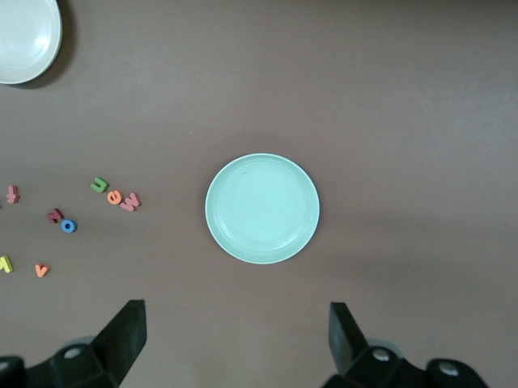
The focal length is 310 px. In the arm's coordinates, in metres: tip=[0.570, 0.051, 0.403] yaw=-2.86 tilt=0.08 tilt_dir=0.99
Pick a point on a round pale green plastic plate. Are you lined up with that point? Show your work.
Round pale green plastic plate: pixel (261, 204)
Going straight down, the gripper lands at: (265, 191)
Offset right in the picture ≈ -0.008 m
Offset up in the picture ≈ -0.023 m
Picture right, in the arm's axes = (cos(yaw), sin(yaw)) = (cos(-2.86), sin(-2.86)) = (-0.961, -0.278)
Picture up, in the arm's axes = (-sin(yaw), cos(yaw)) = (0.278, -0.961)
Move = offset right · picture right + offset up · picture up = -0.008 · (-0.961, -0.278) + (-0.023) · (0.278, -0.961) = (0.001, 0.024) m
New position = tip + move = (0.570, 0.051) + (0.001, 0.024) = (0.571, 0.075) m
Distance to move = √(0.001² + 0.024²) = 0.024 m
Lined up (within 0.02 m)? 0.024 ≥ 0.02, so no
